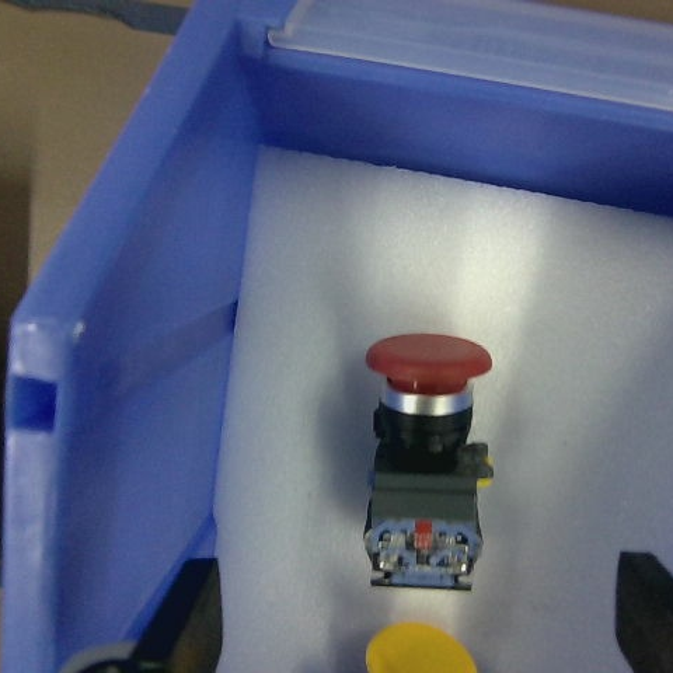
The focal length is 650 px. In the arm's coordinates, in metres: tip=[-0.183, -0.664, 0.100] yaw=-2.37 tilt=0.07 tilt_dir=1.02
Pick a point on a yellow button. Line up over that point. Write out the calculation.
Yellow button: at (403, 648)
Where the gripper would land: (414, 506)
Offset right in the image ≈ -0.005 m
Offset up in the image ≈ -0.059 m
Image right, in the arm's axes = (cos(yaw), sin(yaw)) = (cos(-2.37), sin(-2.37)) = (-0.717, -0.697)
Image up, in the arm's axes = (-sin(yaw), cos(yaw)) = (0.697, -0.717)
Move = offset right * image right + offset up * image up = -0.005 * (-0.717, -0.697) + (-0.059) * (0.697, -0.717) = (-0.038, 0.046) m
Target = tip + move = (-0.183, -0.664) + (-0.038, 0.046) = (-0.221, -0.618) m
Length of the move = sqrt((-0.038)^2 + 0.046^2) = 0.060 m
Lined up before moving (within 0.02 m)? 0.060 >= 0.02, so no
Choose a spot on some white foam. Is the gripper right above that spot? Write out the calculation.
White foam: at (619, 321)
Where the gripper would land: (414, 506)
Offset right in the image ≈ 0.067 m
Offset up in the image ≈ 0.053 m
Image right, in the arm's axes = (cos(yaw), sin(yaw)) = (cos(-2.37), sin(-2.37)) = (-0.717, -0.697)
Image up, in the arm's axes = (-sin(yaw), cos(yaw)) = (0.697, -0.717)
Move = offset right * image right + offset up * image up = 0.067 * (-0.717, -0.697) + 0.053 * (0.697, -0.717) = (-0.011, -0.085) m
Target = tip + move = (-0.183, -0.664) + (-0.011, -0.085) = (-0.194, -0.749) m
Length of the move = sqrt((-0.011)^2 + (-0.085)^2) = 0.086 m
Lined up (within 0.02 m)? 0.086 >= 0.02, so no
